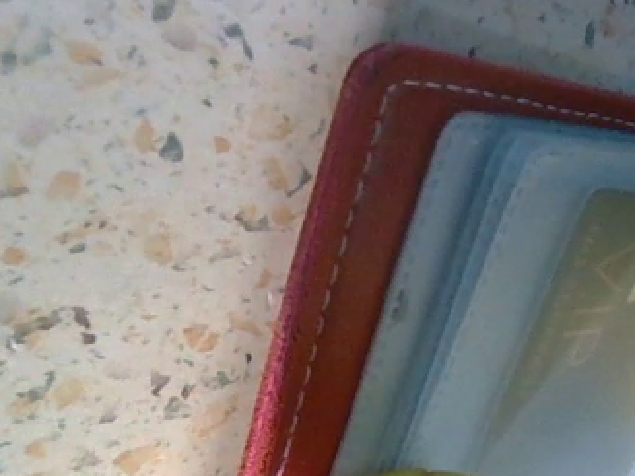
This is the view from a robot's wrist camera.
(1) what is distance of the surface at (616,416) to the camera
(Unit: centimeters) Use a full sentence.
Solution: From where the picture was taken, the surface at (616,416) is about 12cm away.
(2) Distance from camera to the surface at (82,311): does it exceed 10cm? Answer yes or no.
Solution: No.
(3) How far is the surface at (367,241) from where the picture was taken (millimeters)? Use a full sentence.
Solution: The distance from the camera to the surface at (367,241) is 80mm.
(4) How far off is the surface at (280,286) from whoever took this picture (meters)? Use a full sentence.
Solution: The distance from the camera to the surface at (280,286) is 0.08m.
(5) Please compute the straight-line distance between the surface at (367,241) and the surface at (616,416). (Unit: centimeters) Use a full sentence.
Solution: Going straight from the surface at (367,241) to the surface at (616,416) covers 7cm.
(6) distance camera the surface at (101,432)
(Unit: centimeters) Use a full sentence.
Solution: The surface at (101,432) lies at roughly 8cm from the camera.
